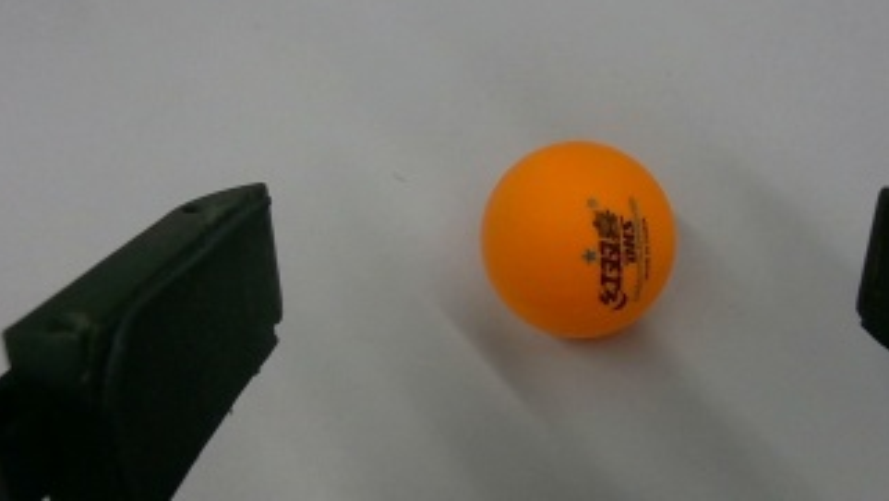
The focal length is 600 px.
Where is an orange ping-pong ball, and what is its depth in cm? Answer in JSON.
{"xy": [577, 239], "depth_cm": 10.7}
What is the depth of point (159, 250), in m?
0.064
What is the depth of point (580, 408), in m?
0.128
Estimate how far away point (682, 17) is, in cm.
17.9
